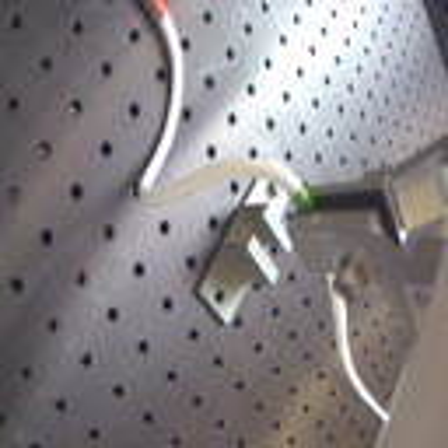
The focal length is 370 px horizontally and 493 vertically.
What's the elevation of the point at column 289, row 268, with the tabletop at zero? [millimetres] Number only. 0
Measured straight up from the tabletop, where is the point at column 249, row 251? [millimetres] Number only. 27
